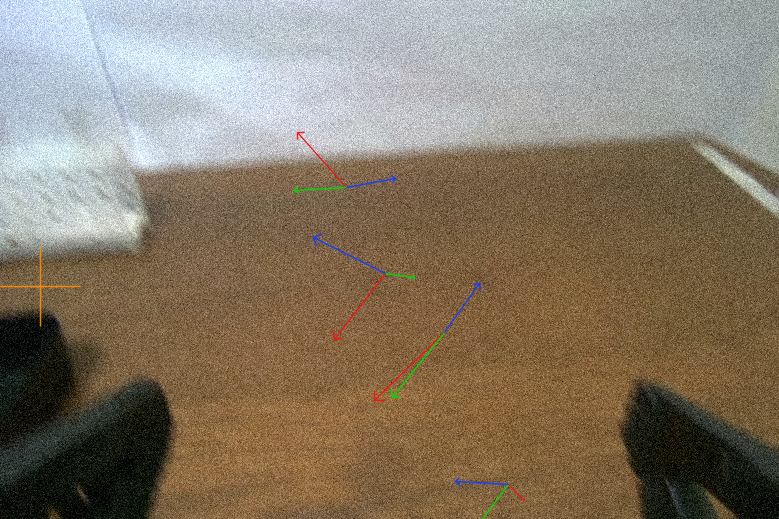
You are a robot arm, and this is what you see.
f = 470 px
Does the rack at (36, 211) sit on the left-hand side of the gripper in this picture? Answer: Yes
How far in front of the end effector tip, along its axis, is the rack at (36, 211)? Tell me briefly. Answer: Around 26.4cm forward.
